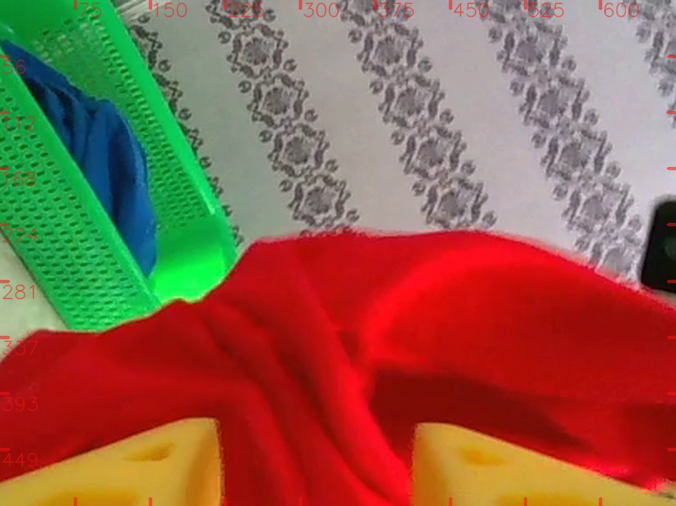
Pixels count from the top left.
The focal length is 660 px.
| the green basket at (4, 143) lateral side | Left |
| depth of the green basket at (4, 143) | 18.0 inches |
